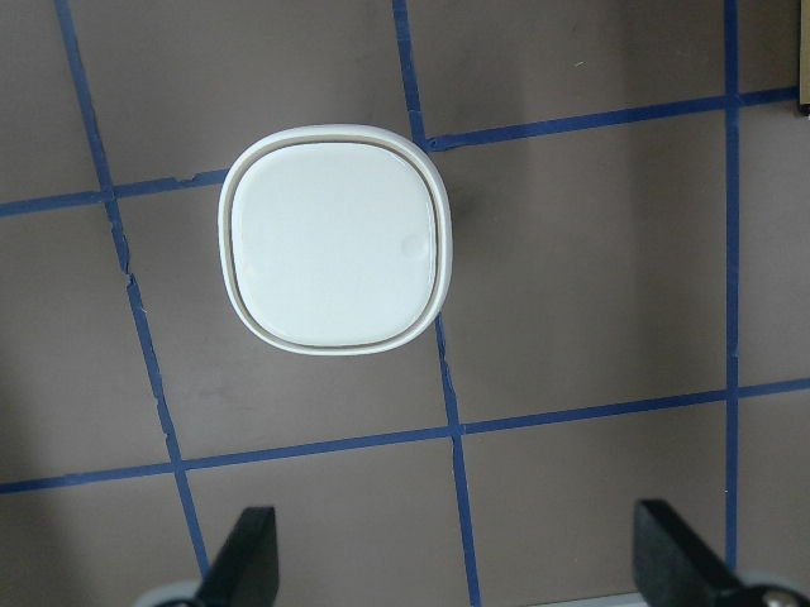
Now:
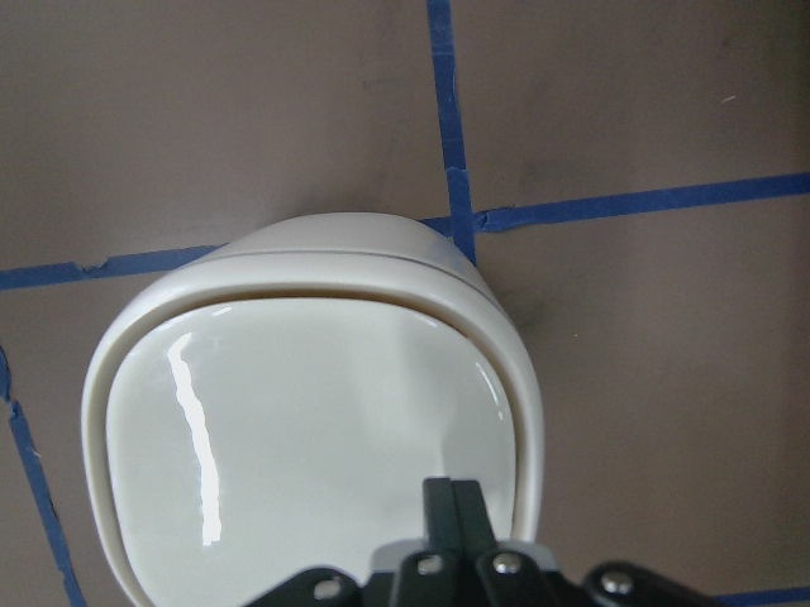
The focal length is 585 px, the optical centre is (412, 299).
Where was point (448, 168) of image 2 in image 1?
[409, 111]
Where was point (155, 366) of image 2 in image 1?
[258, 179]
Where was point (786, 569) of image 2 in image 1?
[650, 385]
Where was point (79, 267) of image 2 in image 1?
[177, 180]
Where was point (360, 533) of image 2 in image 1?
[358, 270]
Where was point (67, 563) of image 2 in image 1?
[160, 392]
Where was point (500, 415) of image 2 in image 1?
[426, 204]
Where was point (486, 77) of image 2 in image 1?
[430, 54]
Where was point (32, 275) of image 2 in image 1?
[147, 186]
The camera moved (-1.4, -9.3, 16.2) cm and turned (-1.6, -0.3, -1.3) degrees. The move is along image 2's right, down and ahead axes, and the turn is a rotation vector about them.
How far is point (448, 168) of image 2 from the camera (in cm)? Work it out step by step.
Same point in image 1: (409, 111)
Lens distortion: small
Without the rotation = (409, 111) rotated by (1.6, 0.3, 1.3) degrees = (417, 93)
Shift in y = 93 − 168 = -75 px
Pixels from centre = 93 − 299 = -206 px
Depth = (focal length × move down − pixels from centre × move ahead) ÷ shift = (585 × (-9.3) − (-206) × 16.2) ÷ (-75) = (-5440.5 − (-3337.2)) ÷ (-75) = -2103.3 ÷ (-75) = 28.0 cm
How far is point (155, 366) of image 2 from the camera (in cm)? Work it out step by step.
Same point in image 1: (258, 179)
Lens distortion: small
Without the rotation = (258, 179) rotated by (1.6, 0.3, 1.3) degrees = (263, 159)
Shift in y = 159 − 366 = -207 px
Pixels from centre = 159 − 299 = -140 px
Depth = (focal length × move down − pixels from centre × move ahead) ÷ shift = (585 × (-9.3) − (-140) × 16.2) ÷ (-207) = (-5440.5 − (-2268)) ÷ (-207) = -3172.5 ÷ (-207) = 15.3 cm
